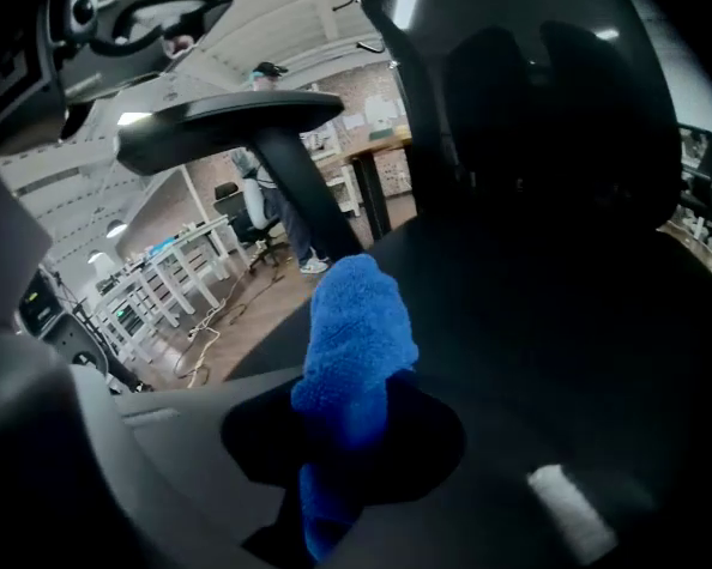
Range to the spot at (251, 193), in centimeters? 109.2 cm
camera to the spot at (350, 411) distance pls
In centimeters, please. 6.5 cm
What distance is the spot at (367, 205) from the camera at, in centimeters? 129.8 cm
Tell me how far it is between the spot at (331, 217) and the spot at (313, 191). In centimeters, please. 3.9 cm
For the spot at (313, 282) and the spot at (313, 191), whose distance to the camera is larger? the spot at (313, 282)
How far is it from the spot at (350, 411) over to the spot at (367, 205), in centimeters? 139.6 cm
